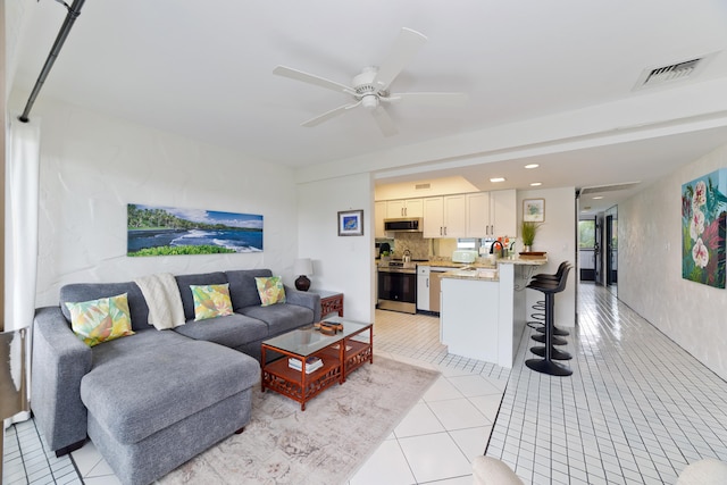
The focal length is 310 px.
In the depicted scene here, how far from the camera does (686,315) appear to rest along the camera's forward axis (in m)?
3.45

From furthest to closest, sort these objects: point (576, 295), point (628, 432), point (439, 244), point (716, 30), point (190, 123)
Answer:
point (439, 244), point (576, 295), point (190, 123), point (628, 432), point (716, 30)

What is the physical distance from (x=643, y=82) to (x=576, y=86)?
44 centimetres

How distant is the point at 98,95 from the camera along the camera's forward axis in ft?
8.29

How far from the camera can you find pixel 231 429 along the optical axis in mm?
1998

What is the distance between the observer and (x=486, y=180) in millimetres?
4137

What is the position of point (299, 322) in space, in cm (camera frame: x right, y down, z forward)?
(-72, 90, 350)

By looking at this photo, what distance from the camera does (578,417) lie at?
223 centimetres

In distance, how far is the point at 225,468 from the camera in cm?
176

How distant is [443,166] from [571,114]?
1318mm

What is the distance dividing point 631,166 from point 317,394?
4.08 meters

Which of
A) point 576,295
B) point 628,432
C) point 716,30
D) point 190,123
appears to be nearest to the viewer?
point 716,30

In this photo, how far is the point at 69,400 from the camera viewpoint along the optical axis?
72.1 inches

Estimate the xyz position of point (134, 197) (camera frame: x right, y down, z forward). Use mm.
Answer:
(-2262, -449, 3064)

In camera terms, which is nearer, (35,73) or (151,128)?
(35,73)

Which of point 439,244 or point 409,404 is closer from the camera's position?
point 409,404

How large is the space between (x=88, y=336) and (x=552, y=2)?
3.65m

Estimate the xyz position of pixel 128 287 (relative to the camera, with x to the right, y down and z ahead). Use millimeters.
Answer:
(-2148, 416, 2840)

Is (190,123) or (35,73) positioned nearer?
(35,73)

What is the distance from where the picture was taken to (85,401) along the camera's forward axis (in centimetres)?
178

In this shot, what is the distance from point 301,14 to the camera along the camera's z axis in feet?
5.43

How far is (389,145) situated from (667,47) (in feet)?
7.87

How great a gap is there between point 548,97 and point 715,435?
2602mm
